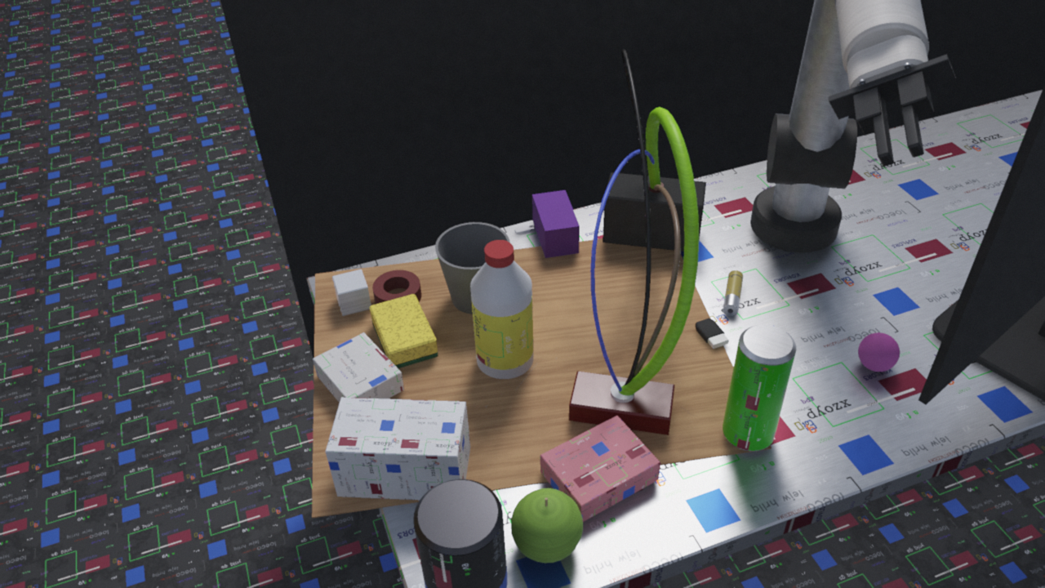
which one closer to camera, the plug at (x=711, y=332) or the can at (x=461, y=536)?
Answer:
Pretty sure it's the can.
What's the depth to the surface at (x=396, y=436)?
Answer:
The camera is 84.8 cm from the surface at (x=396, y=436).
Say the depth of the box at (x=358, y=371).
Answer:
Roughly 97.1 cm from the viewpoint.
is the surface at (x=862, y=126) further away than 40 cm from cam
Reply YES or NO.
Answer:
YES
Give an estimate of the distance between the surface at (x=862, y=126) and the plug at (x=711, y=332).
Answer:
The distance is about 37.8 cm.
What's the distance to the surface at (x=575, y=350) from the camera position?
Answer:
It's roughly 102.6 cm from the lens.
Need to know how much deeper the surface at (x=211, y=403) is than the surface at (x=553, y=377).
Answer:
The surface at (x=211, y=403) is farther by 104.1 cm.
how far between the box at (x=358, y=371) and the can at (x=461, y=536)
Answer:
Best guess: 30.2 cm.
